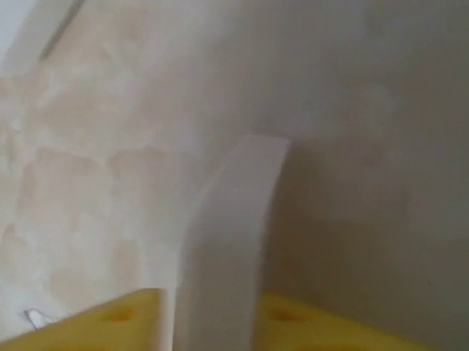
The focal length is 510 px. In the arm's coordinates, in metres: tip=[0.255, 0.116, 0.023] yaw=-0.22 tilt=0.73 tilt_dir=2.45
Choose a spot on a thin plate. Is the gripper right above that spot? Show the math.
Thin plate: at (223, 272)
Where the gripper would land: (249, 284)
Gap right in the image: about 0.016 m (measured parallel to the ground, though from here the point appears left of the landing spot)
Gap up in the image: about 0.018 m
Image right, in the arm's axes = (cos(yaw), sin(yaw)) = (cos(-0.22), sin(-0.22)) = (0.976, -0.218)
Image up, in the arm's axes = (-sin(yaw), cos(yaw)) = (0.218, 0.976)
Move = gap right * image right + gap up * image up = 0.016 * (0.976, -0.218) + 0.018 * (0.218, 0.976) = (0.020, 0.014) m
New position = tip + move = (0.255, 0.116) + (0.020, 0.014) = (0.275, 0.130) m
Distance to move = sqrt(0.020^2 + 0.014^2) = 0.024 m
Lined up (within 0.02 m)? 0.024 >= 0.02, so no
